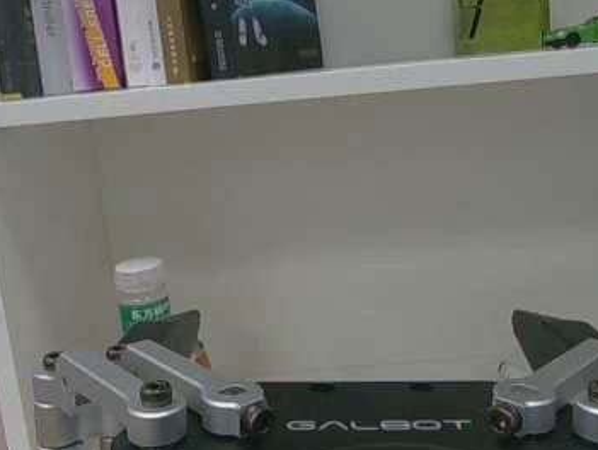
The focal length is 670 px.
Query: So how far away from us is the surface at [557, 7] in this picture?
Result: Approximately 67.6 cm.
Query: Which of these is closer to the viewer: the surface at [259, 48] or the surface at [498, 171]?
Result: The surface at [259, 48], by the look of it.
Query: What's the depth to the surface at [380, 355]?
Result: 77.8 cm, roughly.
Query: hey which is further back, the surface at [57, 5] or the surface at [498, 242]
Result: My answer is the surface at [498, 242].
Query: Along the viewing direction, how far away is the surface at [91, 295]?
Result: Its depth is about 70.3 cm.
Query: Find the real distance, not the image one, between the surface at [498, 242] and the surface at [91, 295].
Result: Looks like 43.6 cm.
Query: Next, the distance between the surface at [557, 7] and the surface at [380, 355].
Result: Just about 42.6 cm.
